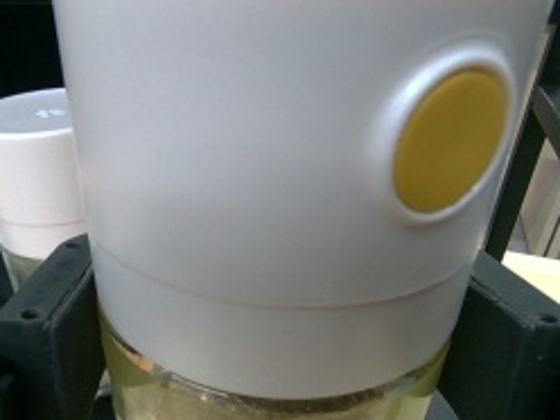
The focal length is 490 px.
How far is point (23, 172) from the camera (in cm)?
16.4
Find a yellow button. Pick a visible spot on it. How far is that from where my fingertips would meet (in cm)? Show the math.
Where the fingertips would meet: at (254, 259), depth ~ 11.2 cm
Yellow button: at (448, 145), depth ~ 3.8 cm
Forward = object depth - fingertip depth = 3.8 - 11.2 = -7.4 cm
Right of the fingertips ~ 0.9 cm
Down from the fingertips ~ -1.3 cm
Straight-line distance = sqrt(forward**2 + right**2 + down**2) = sqrt((-7.4)**2 + 0.9**2 + (-1.3)**2) = 7.6 cm
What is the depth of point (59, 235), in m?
0.177
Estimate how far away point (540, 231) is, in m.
1.456
